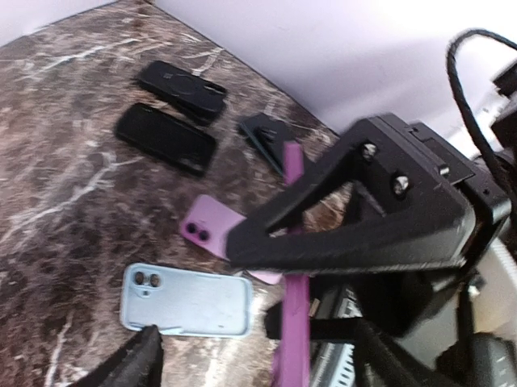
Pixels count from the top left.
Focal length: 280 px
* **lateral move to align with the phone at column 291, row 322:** right 0.5 in
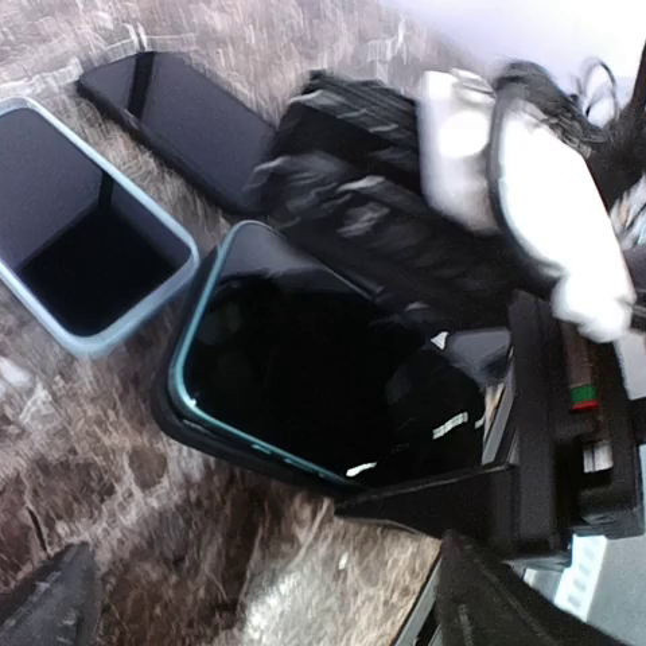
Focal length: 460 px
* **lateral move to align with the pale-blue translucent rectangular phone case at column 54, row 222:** left 3.6 in
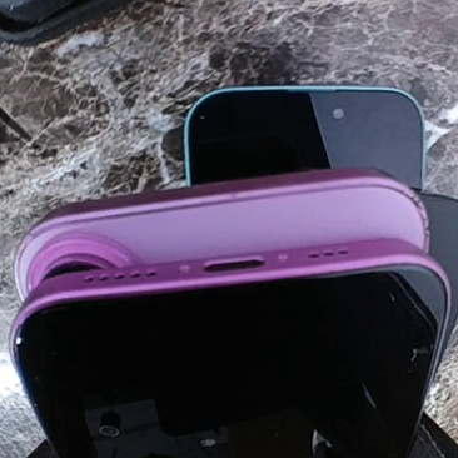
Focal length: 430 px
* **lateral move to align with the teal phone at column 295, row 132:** right 0.5 in
